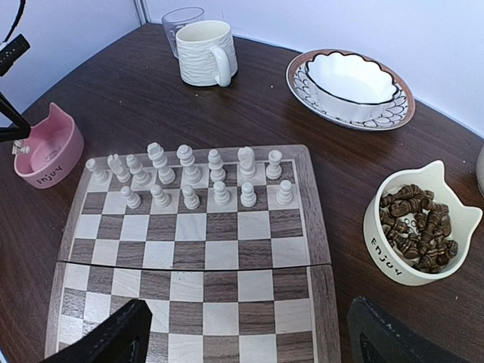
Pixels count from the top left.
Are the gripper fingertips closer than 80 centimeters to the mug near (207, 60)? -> Yes
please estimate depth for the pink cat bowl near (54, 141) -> 35 centimeters
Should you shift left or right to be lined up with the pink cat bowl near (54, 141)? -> Left
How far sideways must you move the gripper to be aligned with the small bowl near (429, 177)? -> Right 21 centimeters
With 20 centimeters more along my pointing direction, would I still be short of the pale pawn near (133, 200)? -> No
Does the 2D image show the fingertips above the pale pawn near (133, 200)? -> No
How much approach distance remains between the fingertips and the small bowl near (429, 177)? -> 16 centimeters
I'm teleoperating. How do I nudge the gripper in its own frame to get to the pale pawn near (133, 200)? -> Left 12 centimeters; down 3 centimeters; forward 16 centimeters
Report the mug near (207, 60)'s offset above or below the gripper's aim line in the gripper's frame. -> Up 11 centimeters
